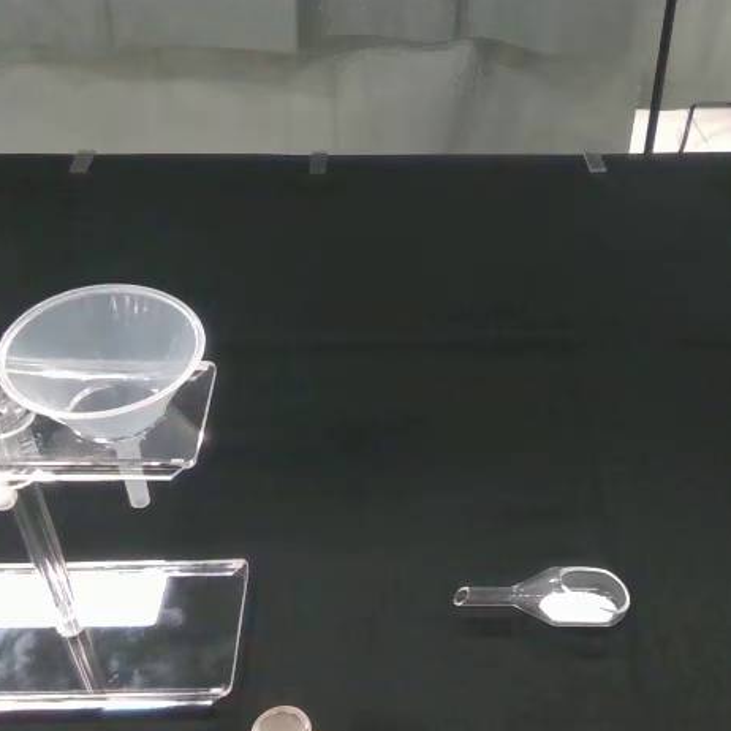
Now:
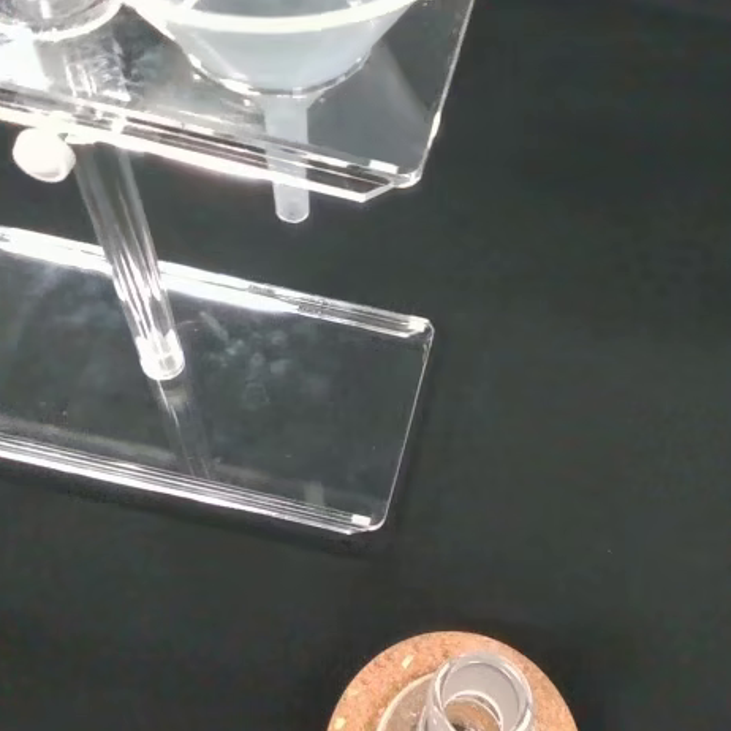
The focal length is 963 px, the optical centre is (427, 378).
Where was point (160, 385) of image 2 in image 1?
[69, 640]
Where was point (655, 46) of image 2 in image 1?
[369, 364]
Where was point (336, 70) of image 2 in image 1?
[149, 423]
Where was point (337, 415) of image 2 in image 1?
[192, 631]
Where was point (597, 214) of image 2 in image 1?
[346, 472]
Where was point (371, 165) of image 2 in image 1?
[171, 461]
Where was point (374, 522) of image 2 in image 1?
[225, 689]
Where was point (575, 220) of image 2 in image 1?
[332, 479]
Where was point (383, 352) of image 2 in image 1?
[216, 586]
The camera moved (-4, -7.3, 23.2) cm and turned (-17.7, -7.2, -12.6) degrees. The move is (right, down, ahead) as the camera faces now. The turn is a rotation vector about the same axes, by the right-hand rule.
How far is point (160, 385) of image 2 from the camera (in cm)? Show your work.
Same point in image 1: (69, 640)
Lens distortion: small
Without the rotation = (69, 640) rotated by (17.7, 7.2, 12.6) degrees = (194, 268)
Shift in y = 268 - 385 = -117 px
Pixels from centre = 268 - 378 = -110 px
Depth = (focal length * move down - pixels from centre * move ahead) / shift = (963 * (-7.3) - (-110) * 23.2) / (-117) = (-7029.9 - (-2552)) / (-117) = -4477.9 / (-117) = 38.3 cm
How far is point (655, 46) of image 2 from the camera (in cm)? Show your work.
Same point in image 1: (369, 364)
Lens distortion: small
Without the rotation = (369, 364) rotated by (17.7, 7.2, 12.6) degrees = (529, 58)
Shift in x = 529 - 655 = -126 px
Pixels from centre = 529 - 427 = 102 px
Depth = (focal length * move right - pixels from centre * move ahead) / shift = (963 * (-4) - 102 * 23.2) / (-126) = (-3852 - 2366.4) / (-126) = -6218.4 / (-126) = 49.4 cm
